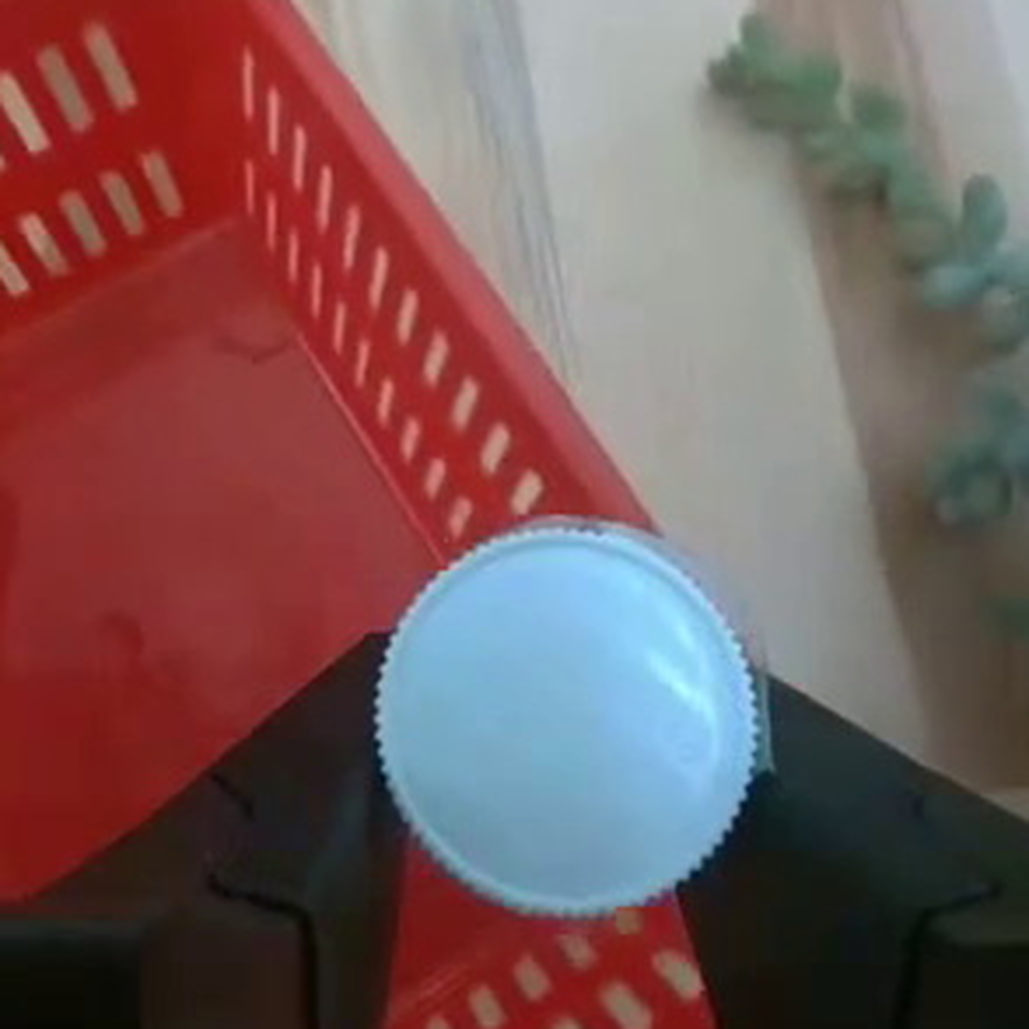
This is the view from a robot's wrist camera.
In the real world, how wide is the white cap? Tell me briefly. Probably around 28 mm.
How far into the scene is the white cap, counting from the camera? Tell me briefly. 83 mm from the camera.
